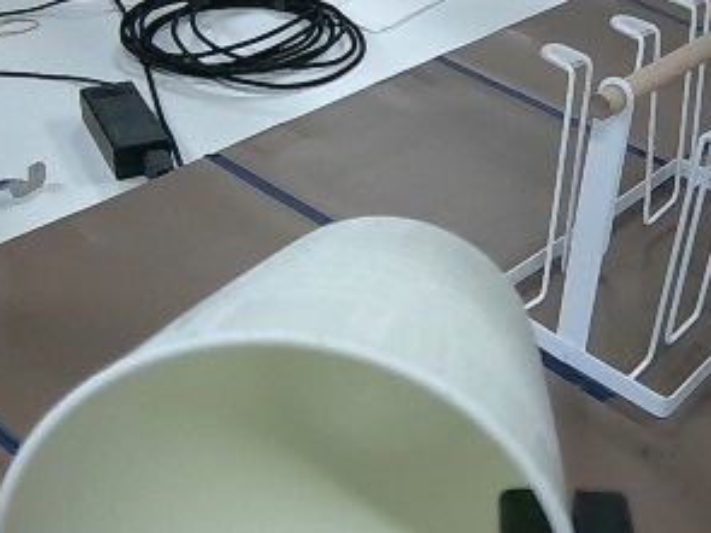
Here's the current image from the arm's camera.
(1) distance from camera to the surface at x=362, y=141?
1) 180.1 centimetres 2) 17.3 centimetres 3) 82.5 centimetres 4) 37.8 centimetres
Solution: 3
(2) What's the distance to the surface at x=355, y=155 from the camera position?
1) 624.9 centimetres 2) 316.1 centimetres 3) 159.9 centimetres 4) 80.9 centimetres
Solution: 4
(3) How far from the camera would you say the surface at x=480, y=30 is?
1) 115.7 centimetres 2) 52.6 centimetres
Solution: 1
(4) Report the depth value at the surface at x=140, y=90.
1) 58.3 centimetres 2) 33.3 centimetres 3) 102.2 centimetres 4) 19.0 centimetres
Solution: 3
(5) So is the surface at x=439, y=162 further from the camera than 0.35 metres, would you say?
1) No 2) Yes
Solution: 2
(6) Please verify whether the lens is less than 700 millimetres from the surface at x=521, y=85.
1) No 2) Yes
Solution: 1
